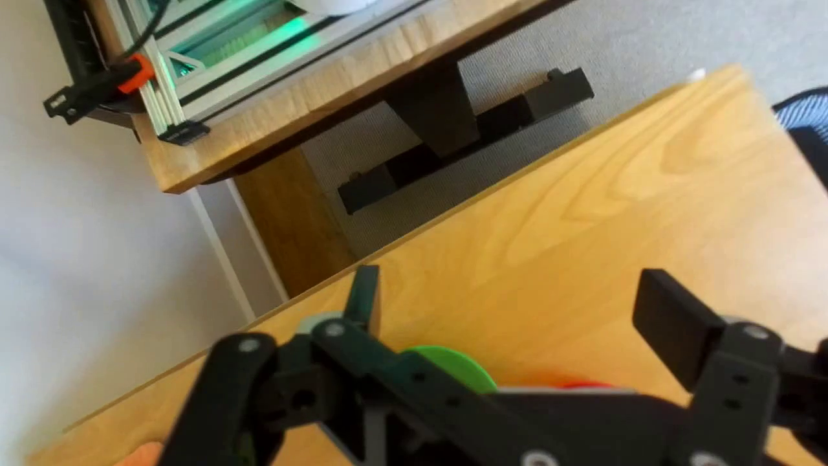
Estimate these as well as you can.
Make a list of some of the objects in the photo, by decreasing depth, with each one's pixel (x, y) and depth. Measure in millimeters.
aluminum frame: [184, 88], 483 mm
orange object: [147, 72], 483 mm

